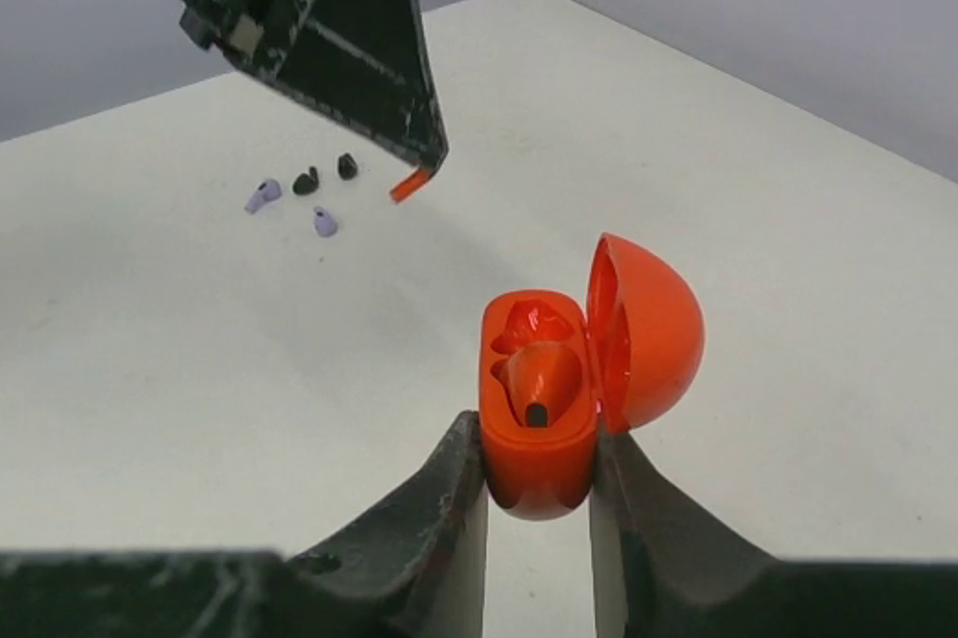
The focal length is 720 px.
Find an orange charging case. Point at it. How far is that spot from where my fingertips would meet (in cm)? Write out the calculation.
Where the fingertips would meet: pixel (543, 429), depth ≈ 14.9 cm
Orange charging case: pixel (560, 367), depth ≈ 12.3 cm
Ahead = object depth − fingertip depth = 12.3 − 14.9 = -2.6 cm
Right of the fingertips ≈ 0.3 cm
Down from the fingertips ≈ -1.4 cm
Total distance = √(ahead² + right² + down²) = √((-2.6)² + 0.3² + (-1.4)²) = 3.0 cm
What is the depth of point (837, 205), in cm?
53.8
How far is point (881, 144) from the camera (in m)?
0.623
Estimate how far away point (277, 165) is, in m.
0.553
